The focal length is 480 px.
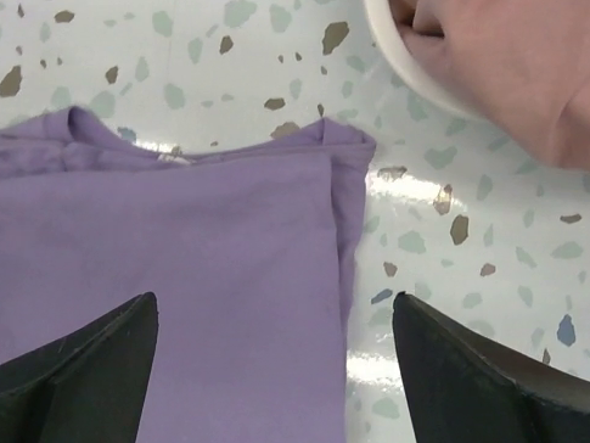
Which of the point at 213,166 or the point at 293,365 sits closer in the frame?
the point at 213,166

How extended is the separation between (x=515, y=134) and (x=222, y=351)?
9.15 inches

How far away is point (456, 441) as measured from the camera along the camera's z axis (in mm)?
95

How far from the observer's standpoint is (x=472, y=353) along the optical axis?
0.309ft

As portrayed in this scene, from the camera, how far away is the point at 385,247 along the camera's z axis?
333mm

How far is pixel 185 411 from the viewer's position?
337 millimetres

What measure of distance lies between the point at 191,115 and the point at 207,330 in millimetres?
151

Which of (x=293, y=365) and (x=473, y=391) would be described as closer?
(x=473, y=391)

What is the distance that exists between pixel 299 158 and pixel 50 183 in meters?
0.16

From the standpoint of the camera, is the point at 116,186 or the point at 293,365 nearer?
the point at 116,186

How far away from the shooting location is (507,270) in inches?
13.07

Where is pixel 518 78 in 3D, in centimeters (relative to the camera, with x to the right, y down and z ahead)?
(8.9, -5.7, 19.7)

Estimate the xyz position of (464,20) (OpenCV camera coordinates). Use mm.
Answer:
(65, -77, 189)

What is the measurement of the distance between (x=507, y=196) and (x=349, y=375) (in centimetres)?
16.5

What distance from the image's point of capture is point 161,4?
13.05 inches

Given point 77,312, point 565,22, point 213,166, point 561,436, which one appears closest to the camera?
point 561,436

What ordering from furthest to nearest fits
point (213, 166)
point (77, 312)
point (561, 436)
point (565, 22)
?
point (77, 312) > point (213, 166) > point (565, 22) > point (561, 436)

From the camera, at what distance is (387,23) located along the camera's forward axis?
0.24 m

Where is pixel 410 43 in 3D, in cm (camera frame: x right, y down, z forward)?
(5.6, -8.6, 23.8)

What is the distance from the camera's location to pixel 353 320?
13.18 inches

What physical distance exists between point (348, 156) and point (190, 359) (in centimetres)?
18.0

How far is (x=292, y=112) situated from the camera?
332mm

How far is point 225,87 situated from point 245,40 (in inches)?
1.33
